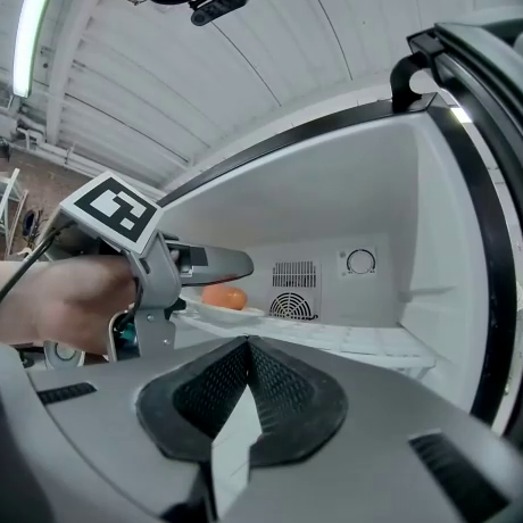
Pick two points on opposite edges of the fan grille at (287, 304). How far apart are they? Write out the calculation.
Actual span ≈ 7.1 cm
Edge pixels: (271, 303), (310, 307)
Span in pixels = sqrt((310 - 271)^2 + (307 - 303)^2) = 39 px
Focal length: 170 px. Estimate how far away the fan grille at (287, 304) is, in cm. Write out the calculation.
Depth = focal length * actual span / span in pixels = 170 * 7.1 / 39 = 30.9 cm
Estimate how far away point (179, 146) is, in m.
2.001
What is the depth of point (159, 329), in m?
0.114
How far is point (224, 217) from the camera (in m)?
0.247
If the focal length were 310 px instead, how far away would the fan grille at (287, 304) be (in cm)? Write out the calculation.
Depth = focal length * actual span / span in pixels = 310 * 7.1 / 39 = 56.4 cm
